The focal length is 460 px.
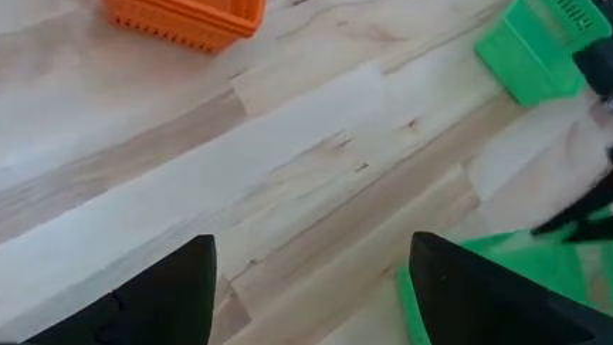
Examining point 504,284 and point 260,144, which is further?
point 260,144

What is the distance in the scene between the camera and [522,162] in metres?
0.515

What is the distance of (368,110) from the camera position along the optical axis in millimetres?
432

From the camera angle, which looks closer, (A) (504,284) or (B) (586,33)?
(A) (504,284)

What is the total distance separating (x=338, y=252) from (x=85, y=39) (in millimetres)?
253

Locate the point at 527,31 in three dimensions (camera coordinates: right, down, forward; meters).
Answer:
(0.268, -0.172, 0.582)

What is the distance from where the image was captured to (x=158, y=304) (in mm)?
68

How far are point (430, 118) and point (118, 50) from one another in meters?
0.297

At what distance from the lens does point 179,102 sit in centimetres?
34.6

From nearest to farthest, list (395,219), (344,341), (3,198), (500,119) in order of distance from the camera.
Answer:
(3,198) < (344,341) < (395,219) < (500,119)

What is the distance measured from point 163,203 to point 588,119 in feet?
1.751

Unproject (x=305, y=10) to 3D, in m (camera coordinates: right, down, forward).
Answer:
(-0.002, -0.150, 0.429)

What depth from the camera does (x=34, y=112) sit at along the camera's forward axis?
29.5cm

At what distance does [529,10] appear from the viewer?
596 mm

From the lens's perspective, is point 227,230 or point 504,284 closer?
point 504,284

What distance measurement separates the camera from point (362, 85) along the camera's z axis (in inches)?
17.20

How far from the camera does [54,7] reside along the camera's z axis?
0.319 meters

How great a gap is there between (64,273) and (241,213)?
0.128 meters

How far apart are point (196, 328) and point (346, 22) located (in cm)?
40.8

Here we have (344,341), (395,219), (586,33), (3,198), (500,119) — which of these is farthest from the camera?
(586,33)

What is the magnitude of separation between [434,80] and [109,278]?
0.364 meters

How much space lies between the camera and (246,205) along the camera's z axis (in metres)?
0.349

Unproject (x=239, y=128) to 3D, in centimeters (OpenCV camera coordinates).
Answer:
(-5.4, -3.5, 36.4)
